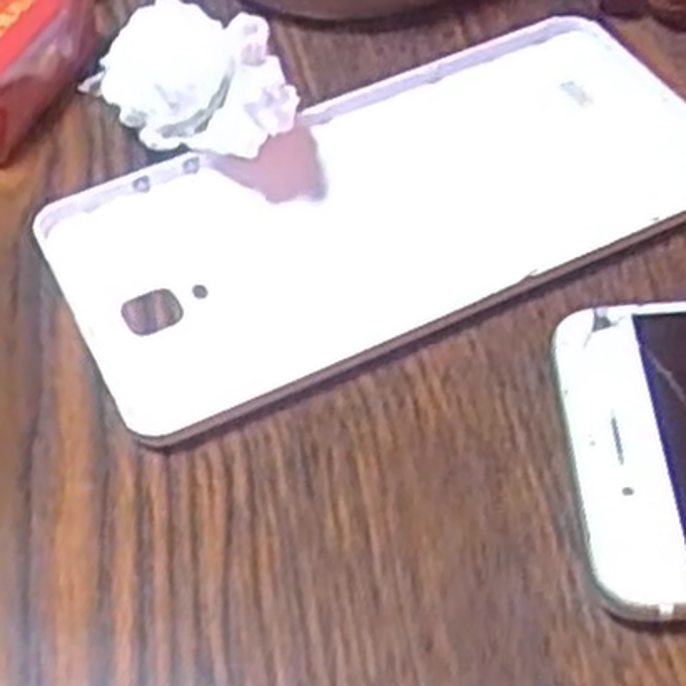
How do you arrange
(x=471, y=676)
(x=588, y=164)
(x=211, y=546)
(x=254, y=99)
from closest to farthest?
1. (x=471, y=676)
2. (x=211, y=546)
3. (x=254, y=99)
4. (x=588, y=164)

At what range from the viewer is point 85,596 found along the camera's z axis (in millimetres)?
224

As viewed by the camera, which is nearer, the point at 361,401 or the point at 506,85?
the point at 361,401

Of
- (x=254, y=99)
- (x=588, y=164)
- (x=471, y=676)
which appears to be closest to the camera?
(x=471, y=676)

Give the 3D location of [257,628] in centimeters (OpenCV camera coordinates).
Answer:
(-1.4, 4.8, 21.7)

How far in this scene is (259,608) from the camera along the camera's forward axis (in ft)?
0.72

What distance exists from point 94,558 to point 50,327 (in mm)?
58

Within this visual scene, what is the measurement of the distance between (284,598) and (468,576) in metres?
0.03

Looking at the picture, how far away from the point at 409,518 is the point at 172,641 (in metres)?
0.05

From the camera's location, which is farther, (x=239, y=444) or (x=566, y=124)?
(x=566, y=124)

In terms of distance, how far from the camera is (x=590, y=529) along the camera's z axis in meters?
0.22

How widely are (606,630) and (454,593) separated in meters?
0.03

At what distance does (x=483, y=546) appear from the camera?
22.3 centimetres

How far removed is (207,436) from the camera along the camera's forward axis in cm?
24.3

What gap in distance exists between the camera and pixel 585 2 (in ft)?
1.03

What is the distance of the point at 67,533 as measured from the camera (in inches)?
9.17

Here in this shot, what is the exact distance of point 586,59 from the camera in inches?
11.83

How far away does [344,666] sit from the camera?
0.692 feet

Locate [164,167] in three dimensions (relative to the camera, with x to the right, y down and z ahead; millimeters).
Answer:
(-41, -40, 288)

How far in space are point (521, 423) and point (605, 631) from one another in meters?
0.04

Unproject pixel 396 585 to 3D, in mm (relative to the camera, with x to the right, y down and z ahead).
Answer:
(9, 41, 218)
